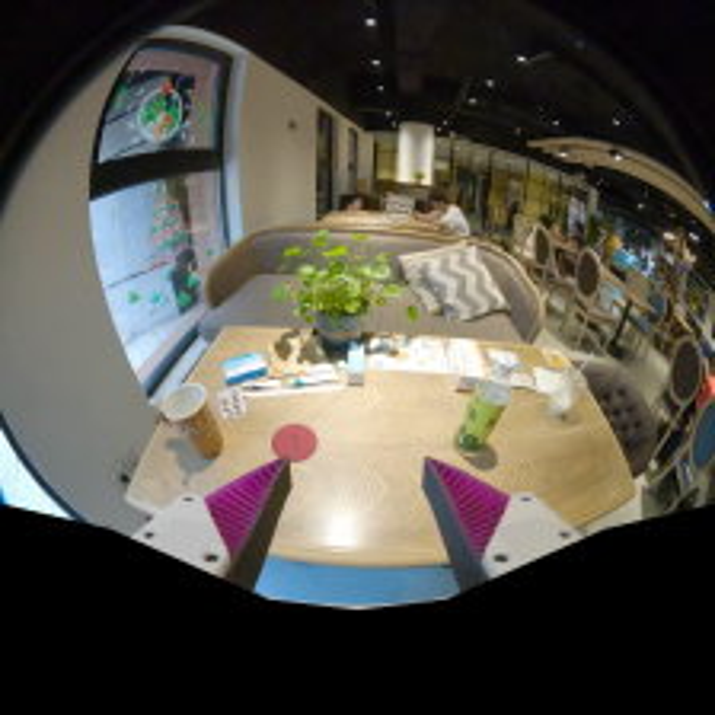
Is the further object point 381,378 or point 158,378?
point 158,378

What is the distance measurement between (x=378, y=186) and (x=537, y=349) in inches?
169.62

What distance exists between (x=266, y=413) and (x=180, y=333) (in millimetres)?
1191

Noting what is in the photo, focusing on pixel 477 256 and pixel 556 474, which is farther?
pixel 477 256

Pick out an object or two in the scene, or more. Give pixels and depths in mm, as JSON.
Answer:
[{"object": "pink coaster", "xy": [295, 445], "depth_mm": 502}, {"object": "green bottle", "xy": [483, 416], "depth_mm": 426}, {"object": "round wooden table", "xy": [368, 480], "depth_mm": 452}, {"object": "potted plant", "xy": [339, 292], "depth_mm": 635}, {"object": "cup", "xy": [199, 419], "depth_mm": 400}]

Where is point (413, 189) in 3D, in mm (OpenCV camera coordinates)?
(930, -2859, 4124)

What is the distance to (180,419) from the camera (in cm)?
37.2

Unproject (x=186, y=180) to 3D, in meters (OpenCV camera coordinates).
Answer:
(-0.988, -1.006, 1.108)

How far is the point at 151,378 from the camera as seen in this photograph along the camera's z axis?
1.120 metres

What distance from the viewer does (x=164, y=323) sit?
121.5 centimetres

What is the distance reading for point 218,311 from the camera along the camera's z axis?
1277 millimetres

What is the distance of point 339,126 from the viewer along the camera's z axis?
3521 mm

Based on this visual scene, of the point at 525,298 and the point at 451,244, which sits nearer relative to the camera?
the point at 525,298

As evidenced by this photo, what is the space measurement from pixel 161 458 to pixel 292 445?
0.290 meters

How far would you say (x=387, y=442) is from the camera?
1.707ft

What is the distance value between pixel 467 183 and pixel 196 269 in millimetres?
5951

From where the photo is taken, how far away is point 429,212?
2923 millimetres

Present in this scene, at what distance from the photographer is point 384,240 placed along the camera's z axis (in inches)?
61.98
